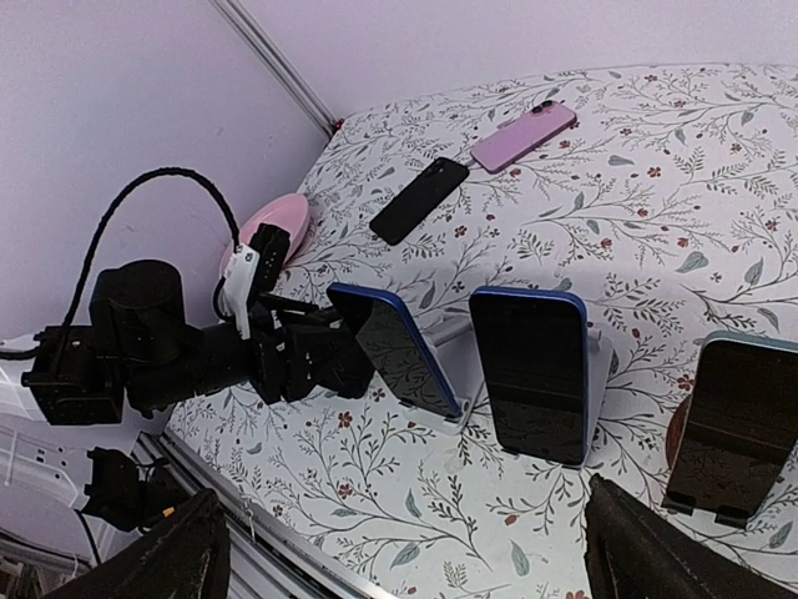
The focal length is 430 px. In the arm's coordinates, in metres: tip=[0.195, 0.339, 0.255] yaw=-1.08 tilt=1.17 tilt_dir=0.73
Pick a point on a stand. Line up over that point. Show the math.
Stand: pixel (707, 511)
Where the gripper would land: (573, 542)
Gap right in the picture ≈ 0.102 m
Gap up in the picture ≈ -0.004 m
Picture right, in the arm's axes = (cos(yaw), sin(yaw)) = (cos(-1.08), sin(-1.08)) = (0.471, -0.882)
Picture up, in the arm's axes = (-sin(yaw), cos(yaw)) = (0.882, 0.471)
Move = gap right × picture right + gap up × picture up = 0.102 × (0.471, -0.882) + (-0.004) × (0.882, 0.471) = (0.045, -0.092) m
Target = tip + move = (0.195, 0.339) + (0.045, -0.092) = (0.240, 0.247) m
Distance to move = √(0.045² + (-0.092)²) = 0.102 m
Lined up to begin with (within 0.02 m)? 0.102 ≥ 0.02, so no
